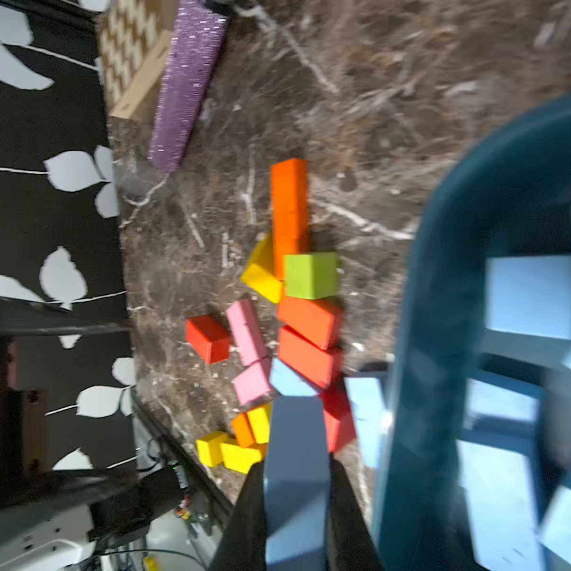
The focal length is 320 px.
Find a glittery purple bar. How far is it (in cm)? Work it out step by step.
Position in the image: (185, 83)
Endpoints: (162, 78), (205, 90)
Size in the image = sqrt((205 - 162)**2 + (90 - 78)**2) = 45 px
Actual size ~ 4.4 cm
Distance = focal length * actual size / size in the image = 320 * 4.4 / 45 = 31.3 cm
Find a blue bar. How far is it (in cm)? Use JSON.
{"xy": [296, 445], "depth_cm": 8.1}
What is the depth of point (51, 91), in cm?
60.8
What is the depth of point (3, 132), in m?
0.572
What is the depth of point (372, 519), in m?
0.164
